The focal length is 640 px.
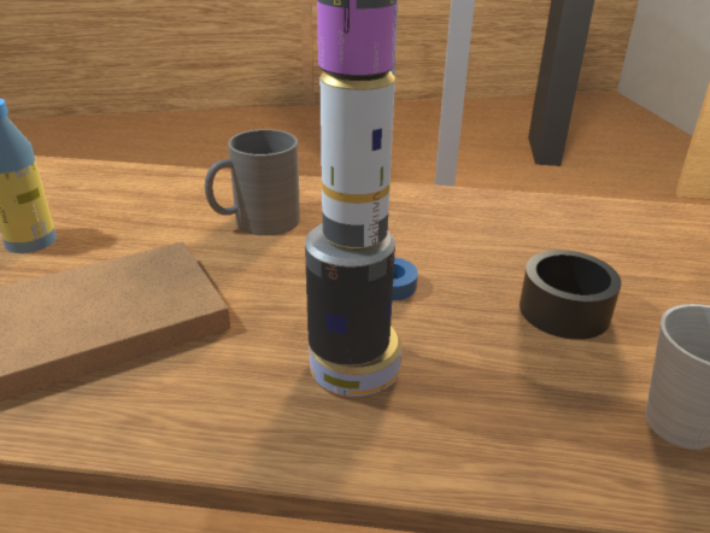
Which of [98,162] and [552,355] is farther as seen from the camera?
[98,162]

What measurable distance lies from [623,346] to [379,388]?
0.847 feet

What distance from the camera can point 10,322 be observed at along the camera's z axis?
612mm

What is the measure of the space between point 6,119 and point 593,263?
656 millimetres

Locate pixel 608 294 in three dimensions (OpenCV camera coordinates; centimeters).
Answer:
(25.1, 2.8, 62.5)

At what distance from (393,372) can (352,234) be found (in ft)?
0.486

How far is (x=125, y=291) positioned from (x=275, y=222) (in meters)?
0.211

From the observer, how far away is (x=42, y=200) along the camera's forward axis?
756 mm

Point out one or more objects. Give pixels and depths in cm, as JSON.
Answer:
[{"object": "bottle", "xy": [12, 180], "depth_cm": 71.6}, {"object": "mug", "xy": [260, 182], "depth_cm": 76.7}, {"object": "can", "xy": [356, 159], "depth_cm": 45.7}]

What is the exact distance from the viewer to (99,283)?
0.667 meters

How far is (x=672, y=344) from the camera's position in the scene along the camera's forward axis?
19.14 inches

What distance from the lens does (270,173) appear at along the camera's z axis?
0.762 metres

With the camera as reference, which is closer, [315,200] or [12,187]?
[12,187]

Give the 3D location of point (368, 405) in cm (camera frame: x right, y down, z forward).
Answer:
(1.2, 12.3, 56.2)

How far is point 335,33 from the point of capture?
415mm

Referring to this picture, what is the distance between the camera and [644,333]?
651 millimetres

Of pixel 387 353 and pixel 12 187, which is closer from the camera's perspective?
pixel 387 353

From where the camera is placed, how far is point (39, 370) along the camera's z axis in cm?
56.5
